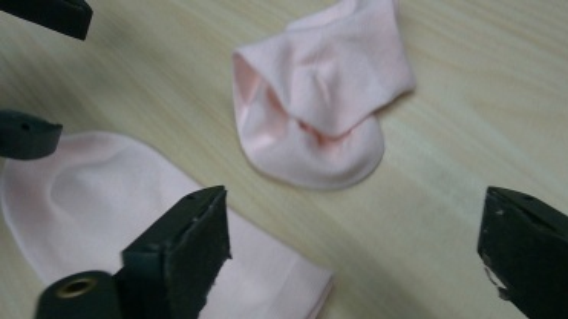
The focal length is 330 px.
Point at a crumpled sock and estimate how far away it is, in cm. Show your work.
Pixel: (322, 98)
Endpoints: (236, 120), (413, 77)
Span in pixels = √((413 − 236)² + (120 − 77)²) = 182 px
Actual span ≈ 9.2 cm
Distance from the camera = focal length × actual span / span in pixels = 330 × 9.2 / 182 = 16.7 cm
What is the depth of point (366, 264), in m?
0.147
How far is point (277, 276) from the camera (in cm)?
14.7
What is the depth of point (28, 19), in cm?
17.3
